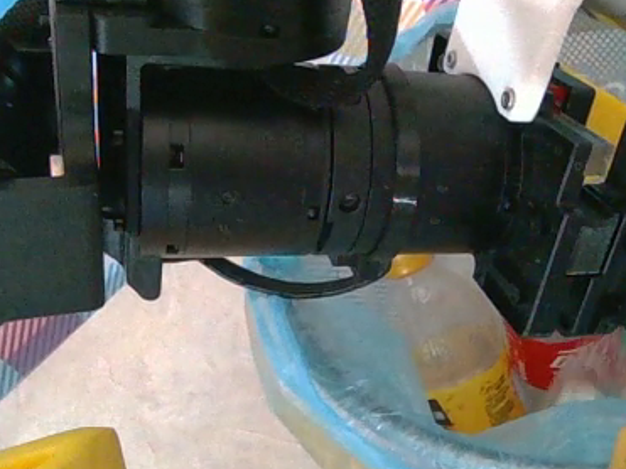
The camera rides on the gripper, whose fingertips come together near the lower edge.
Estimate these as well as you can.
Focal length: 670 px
the bottle located at (449, 321) horizontal offset from tool tip: Right: 48 millimeters.
viewer distance to the bottle located at (449, 321): 359 millimeters.
the yellow cap left-right relation to gripper: Right.
